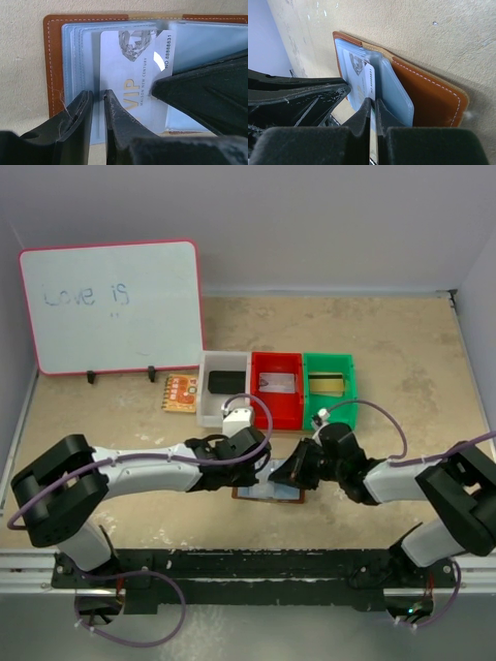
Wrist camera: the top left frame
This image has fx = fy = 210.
how much distance between gripper fingers and the white credit card at column 128, row 71
(A) 0.046 m (B) 0.136 m (C) 0.079 m (D) 0.027 m
D

